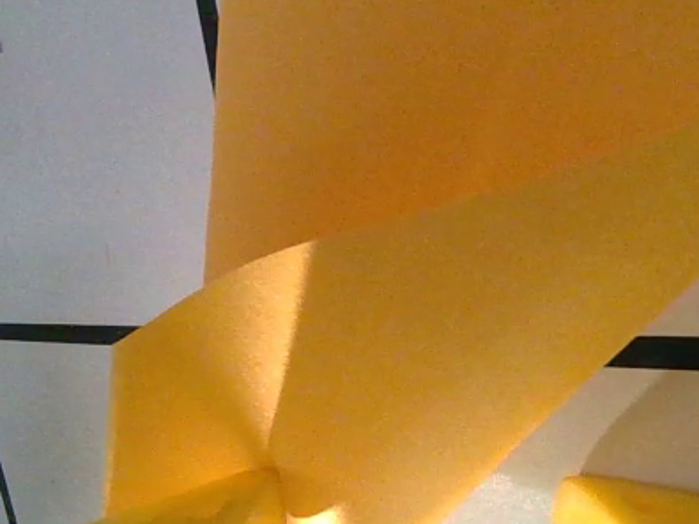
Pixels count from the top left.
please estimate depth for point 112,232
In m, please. Approximately 0.130 meters
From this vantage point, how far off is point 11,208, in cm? Approximately 14.7 centimeters
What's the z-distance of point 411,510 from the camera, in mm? Approximately 96 millimeters
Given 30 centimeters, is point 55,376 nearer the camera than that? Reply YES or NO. YES
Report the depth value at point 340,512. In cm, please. Approximately 9.9 centimeters
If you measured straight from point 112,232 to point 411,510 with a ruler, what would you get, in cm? Approximately 7.3 centimeters
